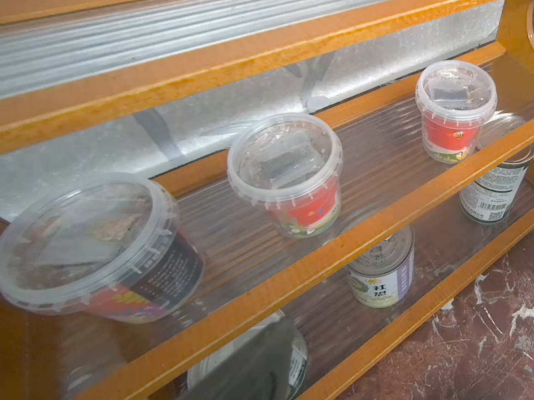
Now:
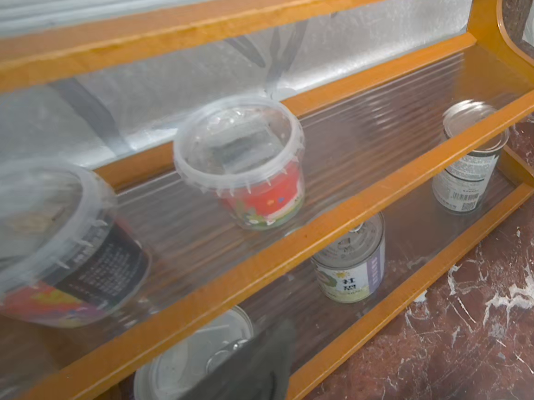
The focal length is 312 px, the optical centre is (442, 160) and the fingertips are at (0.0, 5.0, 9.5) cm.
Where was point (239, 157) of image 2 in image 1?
[284, 172]
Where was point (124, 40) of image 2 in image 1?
[195, 74]
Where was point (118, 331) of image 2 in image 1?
[177, 329]
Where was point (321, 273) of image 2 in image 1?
[353, 279]
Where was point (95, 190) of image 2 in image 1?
[162, 202]
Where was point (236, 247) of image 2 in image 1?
[278, 254]
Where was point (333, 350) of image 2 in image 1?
[364, 353]
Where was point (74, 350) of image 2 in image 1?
[140, 345]
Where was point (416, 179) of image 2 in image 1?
[446, 191]
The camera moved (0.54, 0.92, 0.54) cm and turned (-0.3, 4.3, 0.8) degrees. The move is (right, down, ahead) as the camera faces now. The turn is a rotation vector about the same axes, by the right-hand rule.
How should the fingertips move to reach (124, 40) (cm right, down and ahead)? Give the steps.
Same point in image 1: (195, 74)
Lens distortion: small
With the camera's turn undone = (195, 74) rotated by (0.3, -4.3, -0.8) degrees = (153, 70)
Parallax in y = 70 − 40 = 30 px
Pixels from centre = 70 − 160 = -90 px
Depth = (focal length × move down − pixels from centre × move ahead) ÷ parallax = (312 × 0.92 − (-90) × 0.54) ÷ 30 = (287.04 − (-48.6)) ÷ 30 = 335.64 ÷ 30 = 11.2 cm
Right of the camera ≈ -11.4 cm
Down from the camera ≈ -4.0 cm
Offset = (right, down, depth) − fingertips = (-11.4, -4.0, 11.2) − (0.0, 5.0, 9.5) = (-11.4, -9.0, 1.7) cm
Is that point where the fingertips would close? no
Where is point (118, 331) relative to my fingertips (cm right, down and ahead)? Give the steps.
Same point in image 1: (177, 329)
Lens distortion: small, but non-square pixels can throw off triangulation
Depth ≈ 17.4 cm
Right of the camera ≈ -18.1 cm
Down from the camera ≈ 8.9 cm
Offset = (right, down, depth) − fingertips = (-18.1, 8.9, 17.4) − (0.0, 5.0, 9.5) = (-18.1, 3.9, 7.9) cm
Is that point where the fingertips would close? no
